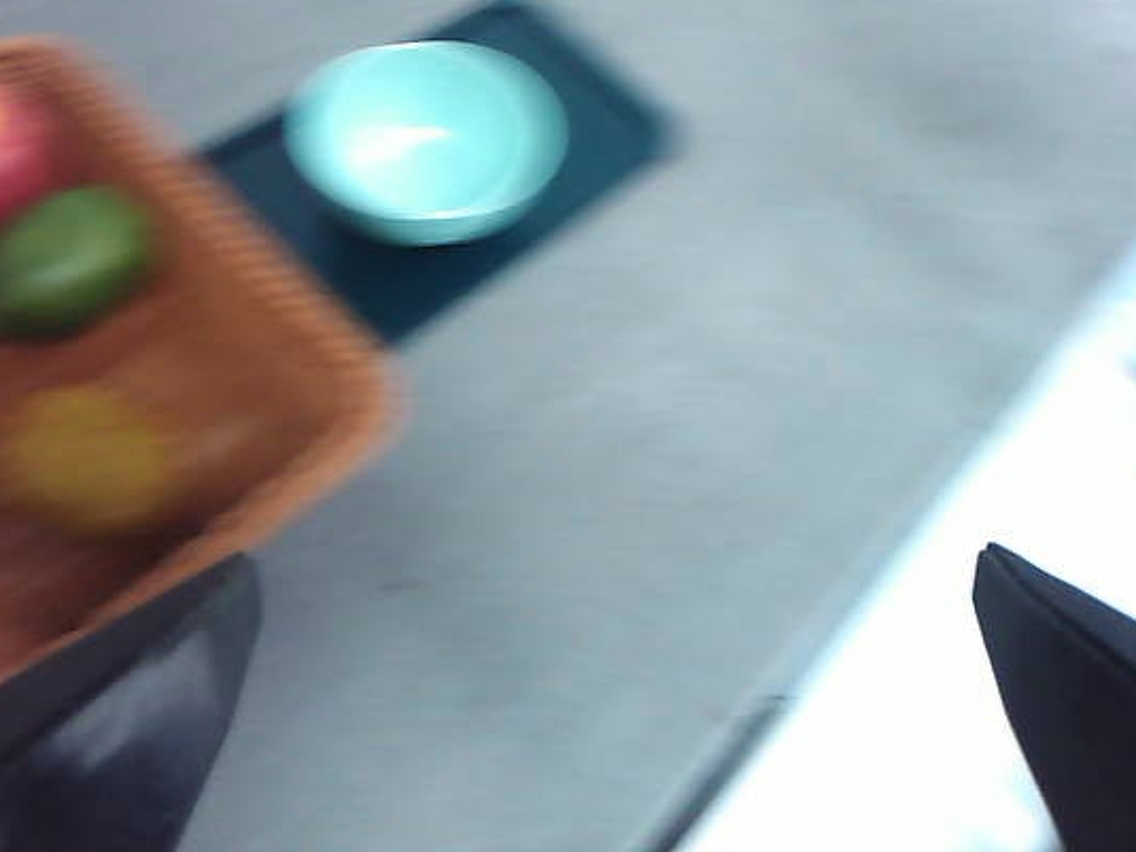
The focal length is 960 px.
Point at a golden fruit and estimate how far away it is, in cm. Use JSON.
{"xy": [85, 453], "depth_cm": 38.5}
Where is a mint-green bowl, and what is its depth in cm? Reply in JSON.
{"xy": [429, 141], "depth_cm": 56.3}
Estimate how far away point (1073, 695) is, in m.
0.099
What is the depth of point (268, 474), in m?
0.443
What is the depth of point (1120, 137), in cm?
68.9
